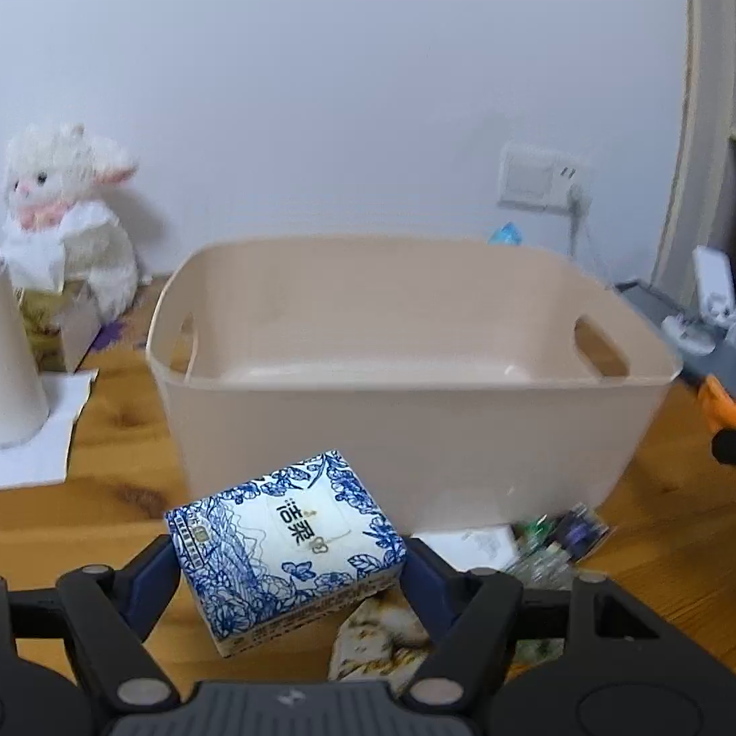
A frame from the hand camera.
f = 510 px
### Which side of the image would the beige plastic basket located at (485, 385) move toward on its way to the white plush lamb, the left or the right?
left

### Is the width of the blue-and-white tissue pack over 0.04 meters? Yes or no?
Yes

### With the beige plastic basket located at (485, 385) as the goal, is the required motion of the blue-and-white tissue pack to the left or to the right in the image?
right

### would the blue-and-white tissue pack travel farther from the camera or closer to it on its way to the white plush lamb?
farther

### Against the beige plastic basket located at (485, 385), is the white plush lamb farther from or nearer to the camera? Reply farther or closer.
farther

